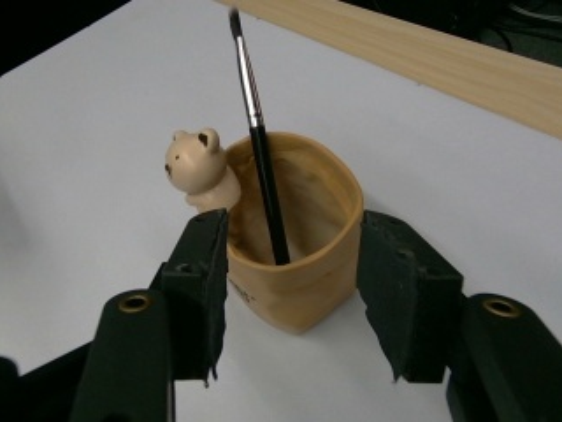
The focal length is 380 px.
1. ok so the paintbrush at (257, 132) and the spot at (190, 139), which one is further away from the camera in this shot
Measured from the camera, the farther of the paintbrush at (257, 132) and the spot at (190, 139) is the paintbrush at (257, 132).
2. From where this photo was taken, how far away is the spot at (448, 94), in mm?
The distance between the lens and the spot at (448, 94) is 327 millimeters.
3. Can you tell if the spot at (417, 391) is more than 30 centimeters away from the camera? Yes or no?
No.
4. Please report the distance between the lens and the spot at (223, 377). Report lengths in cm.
The distance from the camera to the spot at (223, 377) is 19.4 centimeters.
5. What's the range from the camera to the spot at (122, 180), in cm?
From where the picture was taken, the spot at (122, 180) is about 29.3 centimeters away.
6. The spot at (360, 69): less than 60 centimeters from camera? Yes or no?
Yes.
